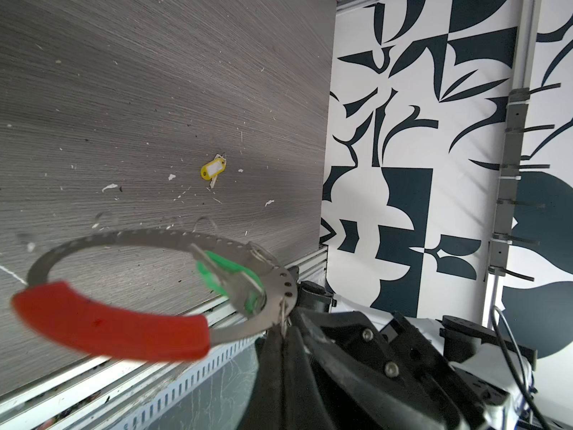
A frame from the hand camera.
<question>What distance separates the spot at (65,385) from the spot at (39,82) (metres)?</question>
<answer>0.28</answer>
<question>Range to the spot at (39,82) (metres)?</question>
<answer>0.21</answer>
<question>Depth estimate for the spot at (405,34), please. I need it in metres.</question>
<answer>0.67</answer>
<question>Is the separation between the spot at (56,405) and the camera under 0.1 meters? Write 1 for yes and 0 for no.</question>
<answer>0</answer>
<question>Which lies at a shorter distance from the camera: the spot at (65,385) or the spot at (467,176)?</question>
<answer>spot at (65,385)</answer>
